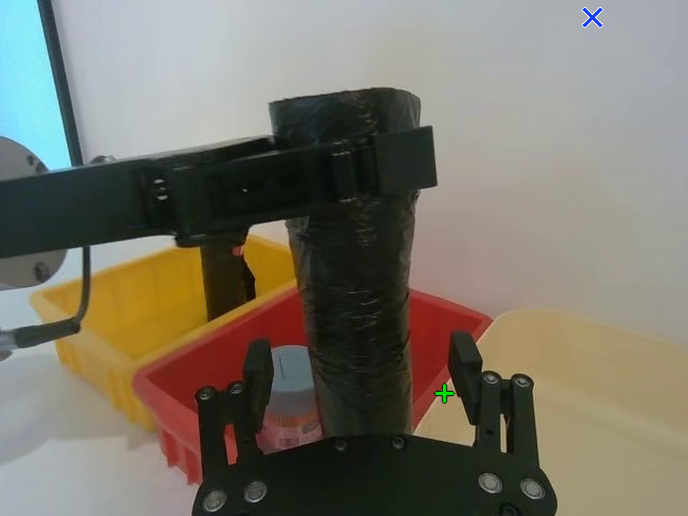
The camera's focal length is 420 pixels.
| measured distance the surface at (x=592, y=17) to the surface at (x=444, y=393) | 30.4 cm |
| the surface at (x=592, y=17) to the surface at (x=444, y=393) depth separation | 4.7 cm |
